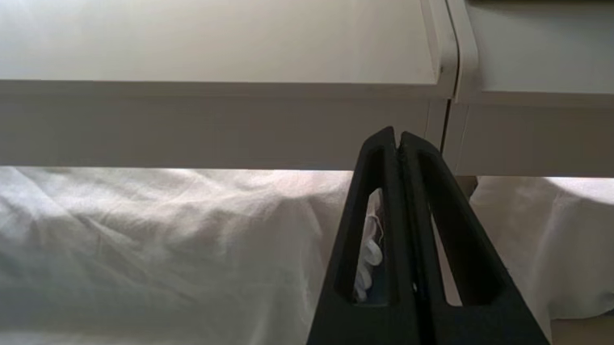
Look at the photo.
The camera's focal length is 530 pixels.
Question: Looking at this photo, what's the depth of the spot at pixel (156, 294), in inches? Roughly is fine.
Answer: Around 31 in.

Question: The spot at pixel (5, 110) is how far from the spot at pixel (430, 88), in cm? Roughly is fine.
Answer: Around 35 cm.

